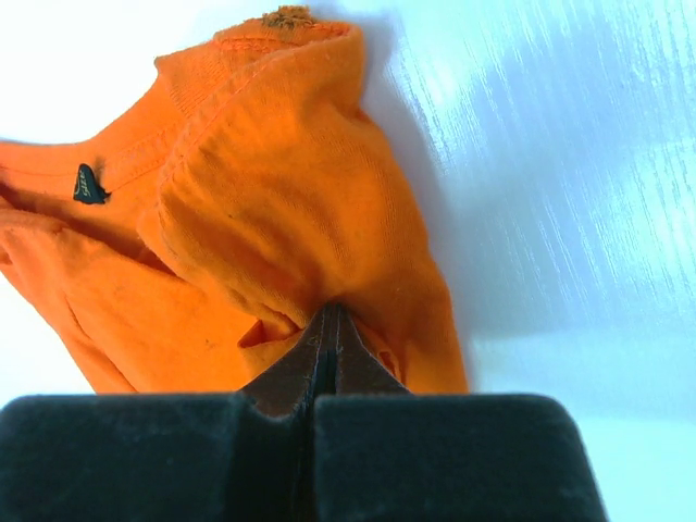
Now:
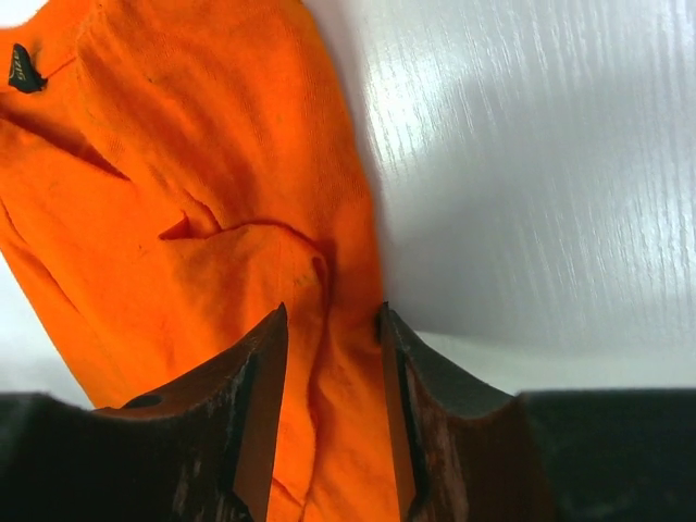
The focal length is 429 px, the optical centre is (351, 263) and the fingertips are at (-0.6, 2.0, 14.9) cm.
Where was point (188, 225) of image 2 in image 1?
[263, 328]
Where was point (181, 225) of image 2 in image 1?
[255, 328]
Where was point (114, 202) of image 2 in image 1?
[179, 303]
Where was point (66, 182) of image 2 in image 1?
[131, 286]
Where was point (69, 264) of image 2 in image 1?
[136, 360]
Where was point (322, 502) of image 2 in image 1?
out of view
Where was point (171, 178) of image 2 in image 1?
[251, 297]
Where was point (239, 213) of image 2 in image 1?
[316, 311]
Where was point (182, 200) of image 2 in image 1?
[260, 312]
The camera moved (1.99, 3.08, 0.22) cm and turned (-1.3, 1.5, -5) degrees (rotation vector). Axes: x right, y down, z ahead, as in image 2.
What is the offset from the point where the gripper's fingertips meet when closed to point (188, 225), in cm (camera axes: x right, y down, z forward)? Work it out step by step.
Match in image 1: (263, 328)
Lens distortion: small
Without the rotation = (263, 328) rotated by (1.3, -1.5, 5) degrees = (247, 310)
Disparity in y = 310 - 225 = 85 px
Pixels from centre = 310 - 263 = 47 px
Depth = (focal length * move down - pixels from centre * move ahead) / disparity = (429 * 3.08 - 47 * 0.22) / 85 = (1321.32 - 10.34) / 85 = 1310.98 / 85 = 15.4 cm
Right of the camera = (x - centre x) * depth / focal length = (188 - 351) * 15.4 / 429 = -5.9 cm
Down from the camera = (y - centre y) * depth / focal length = (225 - 263) * 15.4 / 429 = -1.4 cm
From the fingertips = (right, down, depth) - fingertips = (-5.9, -1.4, 15.4) - (-0.6, 2.0, 14.9) = (-5.3, -3.4, 0.5) cm
Would closing now pinch that exact spot? no
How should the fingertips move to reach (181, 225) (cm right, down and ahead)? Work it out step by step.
Match in image 1: (255, 328)
Lens distortion: small
Without the rotation = (255, 328) rotated by (1.3, -1.5, 5) degrees = (239, 309)
Disparity in y = 309 - 225 = 84 px
Pixels from centre = 309 - 263 = 46 px
Depth = (focal length * move down - pixels from centre * move ahead) / disparity = (429 * 3.08 - 46 * 0.22) / 84 = (1321.32 - 10.12) / 84 = 1311.2 / 84 = 15.6 cm
Right of the camera = (x - centre x) * depth / focal length = (181 - 351) * 15.6 / 429 = -6.2 cm
Down from the camera = (y - centre y) * depth / focal length = (225 - 263) * 15.6 / 429 = -1.4 cm
From the fingertips = (right, down, depth) - fingertips = (-6.2, -1.4, 15.6) - (-0.6, 2.0, 14.9) = (-5.6, -3.4, 0.7) cm
Would closing now pinch that exact spot? no
